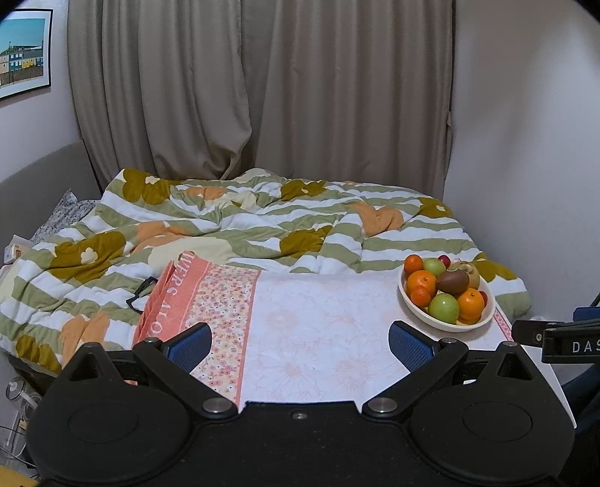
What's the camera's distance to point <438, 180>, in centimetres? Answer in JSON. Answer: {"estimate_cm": 142.9}
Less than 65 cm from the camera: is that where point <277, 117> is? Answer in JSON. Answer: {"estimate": false}
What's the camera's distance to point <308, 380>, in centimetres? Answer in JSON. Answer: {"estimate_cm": 35.6}
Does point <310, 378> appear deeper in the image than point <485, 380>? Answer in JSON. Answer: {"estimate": true}
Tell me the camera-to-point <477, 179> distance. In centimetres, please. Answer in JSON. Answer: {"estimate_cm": 110.1}
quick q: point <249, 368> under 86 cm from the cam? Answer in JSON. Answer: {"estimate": true}
